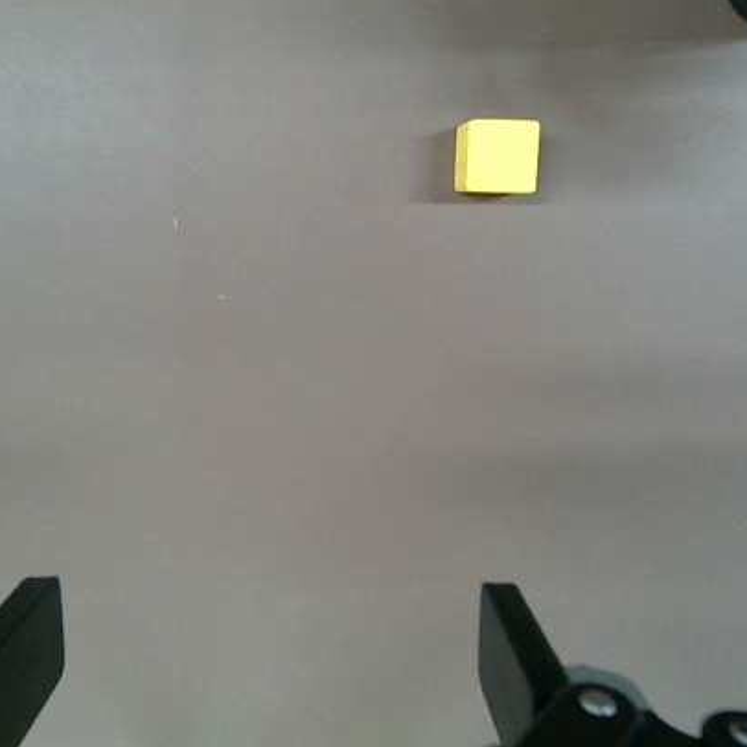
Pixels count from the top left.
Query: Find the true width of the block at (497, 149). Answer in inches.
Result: 2.2in wide.
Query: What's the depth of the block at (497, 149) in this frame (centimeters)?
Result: About 49.3cm from the camera.
